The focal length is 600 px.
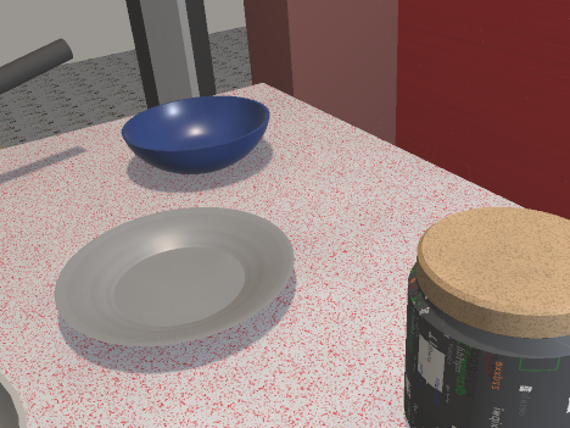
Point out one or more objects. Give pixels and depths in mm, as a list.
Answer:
- jar (508, 342): 232 mm
- bowl (196, 131): 654 mm
- plate (174, 276): 431 mm

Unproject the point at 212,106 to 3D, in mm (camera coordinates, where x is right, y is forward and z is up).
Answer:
(-80, 657, 118)

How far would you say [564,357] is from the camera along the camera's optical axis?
0.752 feet

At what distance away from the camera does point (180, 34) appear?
7.990ft

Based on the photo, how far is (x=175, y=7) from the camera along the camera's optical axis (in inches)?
94.05

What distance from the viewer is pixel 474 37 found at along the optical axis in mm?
796

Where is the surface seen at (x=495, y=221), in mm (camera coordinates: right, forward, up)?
(97, 278, -3)

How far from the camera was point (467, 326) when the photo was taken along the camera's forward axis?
0.240 metres

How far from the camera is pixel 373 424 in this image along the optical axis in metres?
0.307

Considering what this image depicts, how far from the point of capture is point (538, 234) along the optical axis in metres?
0.266

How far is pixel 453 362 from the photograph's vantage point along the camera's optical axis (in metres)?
0.247
